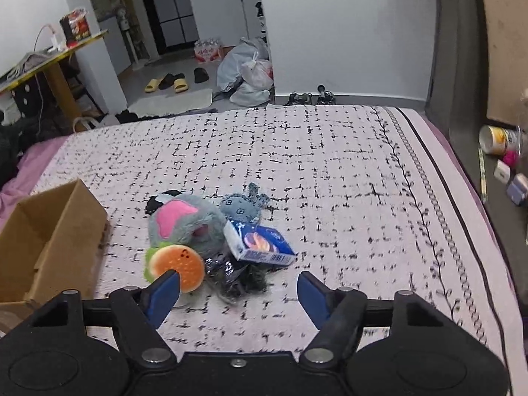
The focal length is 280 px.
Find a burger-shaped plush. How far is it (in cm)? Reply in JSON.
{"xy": [165, 258], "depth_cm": 26.0}
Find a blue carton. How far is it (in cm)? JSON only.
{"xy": [252, 242], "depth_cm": 28.3}
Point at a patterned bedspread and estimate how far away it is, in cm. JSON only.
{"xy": [376, 209], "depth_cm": 34.6}
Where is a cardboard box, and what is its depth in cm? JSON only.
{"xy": [67, 226], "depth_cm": 29.1}
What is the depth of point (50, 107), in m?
1.187
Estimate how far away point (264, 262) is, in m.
0.292
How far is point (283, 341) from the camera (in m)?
0.254
